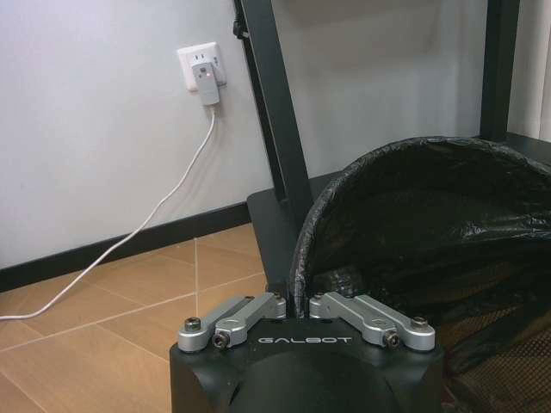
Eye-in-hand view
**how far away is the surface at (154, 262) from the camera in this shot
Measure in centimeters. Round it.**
81

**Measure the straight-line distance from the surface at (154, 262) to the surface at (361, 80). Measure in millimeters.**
665

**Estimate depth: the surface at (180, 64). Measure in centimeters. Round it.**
72

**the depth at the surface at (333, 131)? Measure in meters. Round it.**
0.86

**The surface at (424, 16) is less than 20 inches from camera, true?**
no

